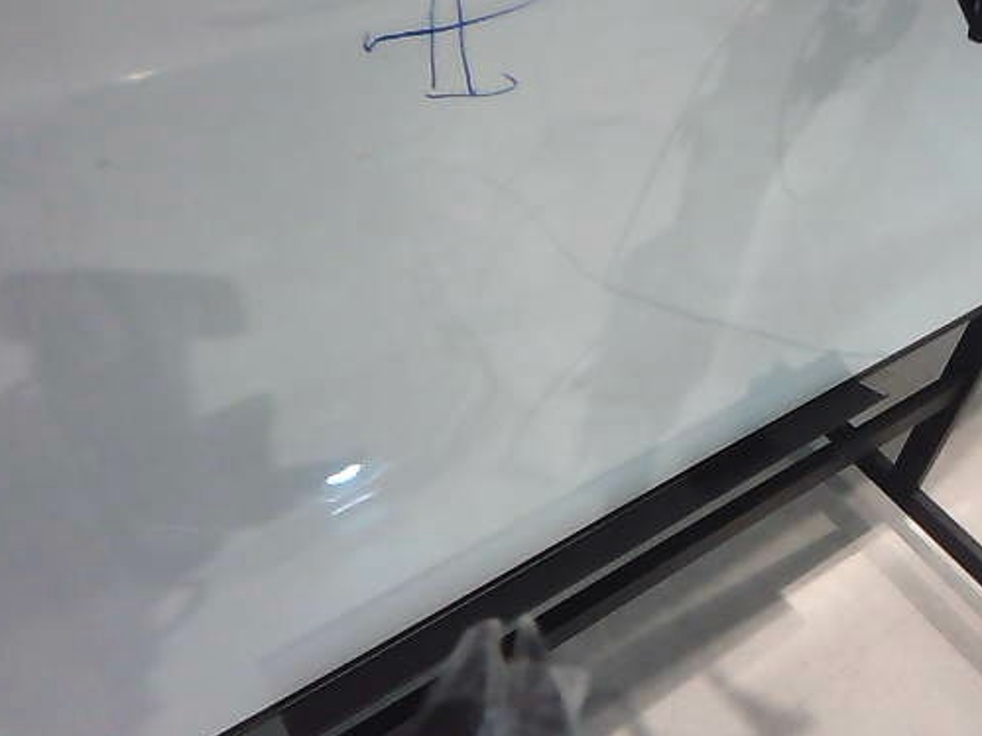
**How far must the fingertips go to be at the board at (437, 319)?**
38.3 cm.

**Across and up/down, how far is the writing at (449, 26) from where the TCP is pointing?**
5.2 cm to the left, 0.0 cm up.

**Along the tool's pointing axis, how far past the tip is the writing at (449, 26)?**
30.9 cm.

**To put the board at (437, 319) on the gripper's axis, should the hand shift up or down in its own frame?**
Down.

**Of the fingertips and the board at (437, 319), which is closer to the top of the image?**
The board at (437, 319).

